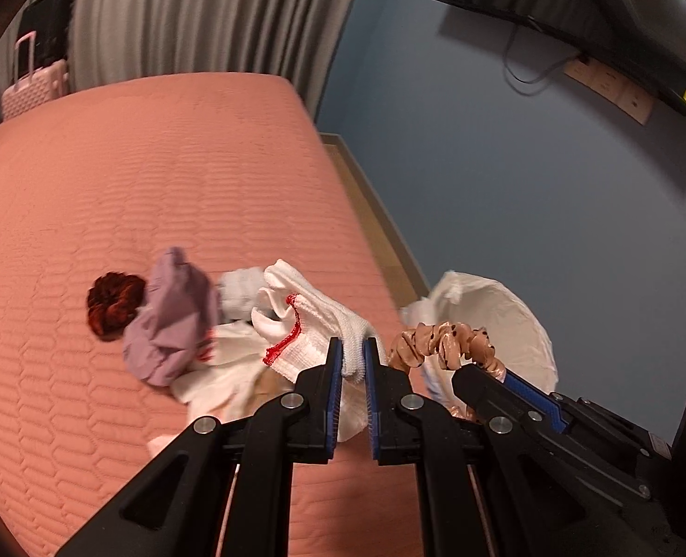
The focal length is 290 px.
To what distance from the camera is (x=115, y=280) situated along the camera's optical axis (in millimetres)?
242

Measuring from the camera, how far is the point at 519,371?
413 mm

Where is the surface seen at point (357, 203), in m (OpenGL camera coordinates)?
(0.068, 0.364, -1.359)

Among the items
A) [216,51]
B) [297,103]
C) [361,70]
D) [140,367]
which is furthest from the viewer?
[361,70]

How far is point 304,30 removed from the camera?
3.561 ft

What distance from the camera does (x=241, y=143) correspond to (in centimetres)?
51.6

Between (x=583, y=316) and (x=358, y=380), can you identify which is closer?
(x=358, y=380)

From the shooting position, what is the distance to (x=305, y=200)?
0.451 m

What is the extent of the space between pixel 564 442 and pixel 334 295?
11.90 inches

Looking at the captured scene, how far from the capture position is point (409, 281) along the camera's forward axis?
112.9 cm

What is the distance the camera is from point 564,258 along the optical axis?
1.802 feet

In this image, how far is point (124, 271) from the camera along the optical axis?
0.919 ft

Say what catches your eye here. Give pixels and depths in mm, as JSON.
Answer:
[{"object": "lilac cloth", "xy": [172, 323], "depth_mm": 200}, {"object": "salmon quilted bed", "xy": [139, 192], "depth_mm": 363}, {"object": "dark red scrunchie", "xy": [112, 304], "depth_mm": 228}, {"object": "grey sock", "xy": [238, 290], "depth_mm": 263}]

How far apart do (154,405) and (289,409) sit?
22.9cm

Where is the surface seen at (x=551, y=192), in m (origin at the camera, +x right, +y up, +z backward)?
(0.521, 0.215, -0.554)

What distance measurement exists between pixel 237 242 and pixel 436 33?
1.127 m

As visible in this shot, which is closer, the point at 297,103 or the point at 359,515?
the point at 359,515

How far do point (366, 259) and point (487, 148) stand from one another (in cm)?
62.3
